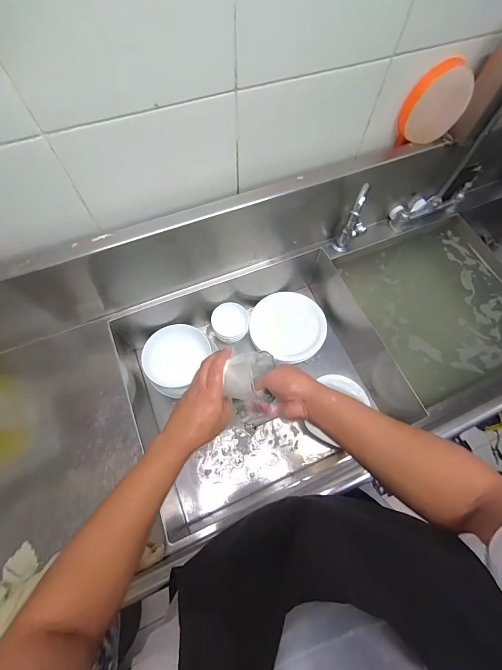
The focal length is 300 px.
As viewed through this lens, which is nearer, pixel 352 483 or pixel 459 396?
pixel 352 483

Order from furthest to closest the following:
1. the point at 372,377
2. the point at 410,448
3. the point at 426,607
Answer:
the point at 372,377 > the point at 410,448 > the point at 426,607

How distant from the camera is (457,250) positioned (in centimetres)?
89.0

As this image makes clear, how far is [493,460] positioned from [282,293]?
1321 millimetres

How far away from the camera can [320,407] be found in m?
0.435

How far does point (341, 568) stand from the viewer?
0.238m

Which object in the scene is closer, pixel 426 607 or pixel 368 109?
pixel 426 607

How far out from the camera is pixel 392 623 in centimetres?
19.0

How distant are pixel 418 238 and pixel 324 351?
1.577 ft

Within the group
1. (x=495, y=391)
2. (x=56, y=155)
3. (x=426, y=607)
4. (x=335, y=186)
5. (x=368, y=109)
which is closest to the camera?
(x=426, y=607)

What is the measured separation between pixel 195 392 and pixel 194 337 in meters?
0.401

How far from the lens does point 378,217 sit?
36.44 inches

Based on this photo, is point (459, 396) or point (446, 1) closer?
point (446, 1)

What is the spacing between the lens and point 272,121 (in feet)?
2.209

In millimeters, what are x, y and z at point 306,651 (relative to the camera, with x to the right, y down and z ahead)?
(35, 201, 192)

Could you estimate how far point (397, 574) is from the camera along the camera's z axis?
22.1cm

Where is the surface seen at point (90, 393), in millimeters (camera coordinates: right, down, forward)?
(-357, 130, 672)

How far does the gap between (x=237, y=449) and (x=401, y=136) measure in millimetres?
863

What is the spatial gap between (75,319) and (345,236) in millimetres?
713

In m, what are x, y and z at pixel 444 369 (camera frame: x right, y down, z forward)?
(0.479, 0.085, 0.749)

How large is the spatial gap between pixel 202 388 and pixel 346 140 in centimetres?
63.7

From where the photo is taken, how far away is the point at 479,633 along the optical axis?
0.561 feet

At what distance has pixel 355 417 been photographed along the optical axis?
1.359 feet
